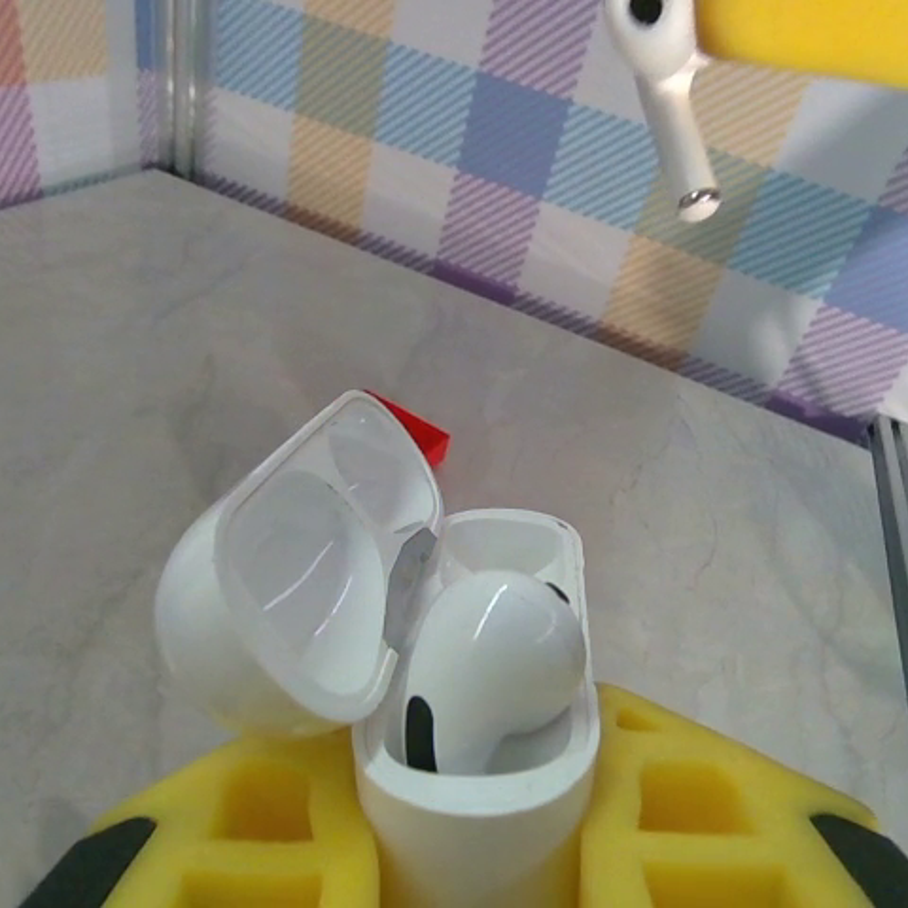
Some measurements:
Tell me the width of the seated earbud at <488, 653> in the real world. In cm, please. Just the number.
1.5
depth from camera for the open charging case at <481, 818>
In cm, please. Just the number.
5.4
